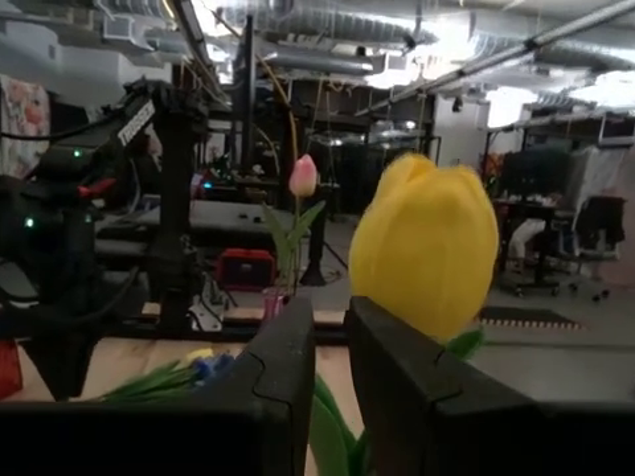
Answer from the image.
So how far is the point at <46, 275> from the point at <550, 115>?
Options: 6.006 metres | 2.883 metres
6.006 metres
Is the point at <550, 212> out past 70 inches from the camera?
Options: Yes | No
Yes
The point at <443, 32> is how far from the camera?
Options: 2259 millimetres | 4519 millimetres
4519 millimetres
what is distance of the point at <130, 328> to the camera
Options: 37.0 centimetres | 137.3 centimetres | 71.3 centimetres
71.3 centimetres
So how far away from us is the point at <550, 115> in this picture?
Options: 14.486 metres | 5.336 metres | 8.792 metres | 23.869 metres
5.336 metres
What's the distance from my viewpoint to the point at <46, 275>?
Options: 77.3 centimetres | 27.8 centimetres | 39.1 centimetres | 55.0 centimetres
39.1 centimetres
